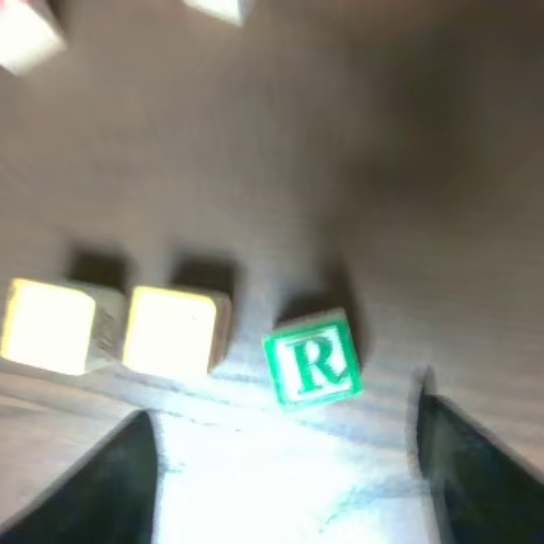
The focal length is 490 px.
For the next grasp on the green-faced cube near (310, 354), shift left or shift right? right
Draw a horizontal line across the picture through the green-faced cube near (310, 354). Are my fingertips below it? yes
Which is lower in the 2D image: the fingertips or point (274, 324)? the fingertips
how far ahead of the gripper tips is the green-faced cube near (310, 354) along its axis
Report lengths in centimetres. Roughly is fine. 7
